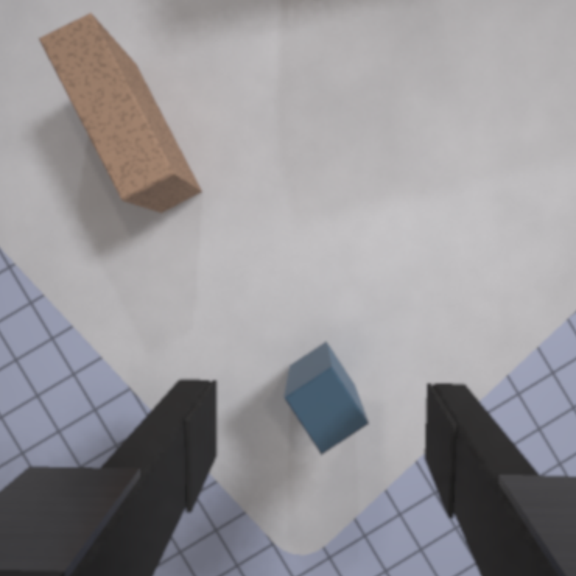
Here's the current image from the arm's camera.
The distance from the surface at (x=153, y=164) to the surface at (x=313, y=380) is 9 centimetres.
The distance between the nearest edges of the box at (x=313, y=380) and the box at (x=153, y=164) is 9 centimetres.
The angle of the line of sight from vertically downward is 4°.
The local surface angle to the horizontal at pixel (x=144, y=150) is 0°.
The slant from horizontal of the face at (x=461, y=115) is 0°.
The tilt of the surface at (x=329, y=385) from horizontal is 1°.
